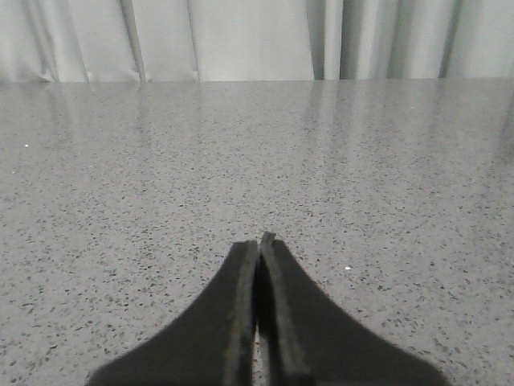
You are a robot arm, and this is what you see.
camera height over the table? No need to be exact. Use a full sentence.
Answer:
The lens's height over the table is 15 centimeters.
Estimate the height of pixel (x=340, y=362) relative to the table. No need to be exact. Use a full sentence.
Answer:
Measured up from the table, pixel (x=340, y=362) is at 10 centimeters.
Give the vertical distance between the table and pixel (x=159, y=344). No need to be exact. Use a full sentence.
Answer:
Relative to the table, the height of pixel (x=159, y=344) is 10 centimeters.
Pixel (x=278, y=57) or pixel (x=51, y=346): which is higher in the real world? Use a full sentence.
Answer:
The one that's higher is pixel (x=278, y=57).
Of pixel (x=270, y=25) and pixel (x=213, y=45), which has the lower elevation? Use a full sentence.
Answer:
Of pixel (x=270, y=25) and pixel (x=213, y=45), pixel (x=213, y=45) is lower.
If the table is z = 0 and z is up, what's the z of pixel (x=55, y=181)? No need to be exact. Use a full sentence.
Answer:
Relative to the table, the height of pixel (x=55, y=181) is 0 centimeters.
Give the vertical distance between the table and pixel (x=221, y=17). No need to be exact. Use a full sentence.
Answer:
Pixel (x=221, y=17) is 10 centimeters above the table.
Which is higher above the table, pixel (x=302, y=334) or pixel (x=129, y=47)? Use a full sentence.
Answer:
Of pixel (x=302, y=334) and pixel (x=129, y=47), pixel (x=302, y=334) is higher.
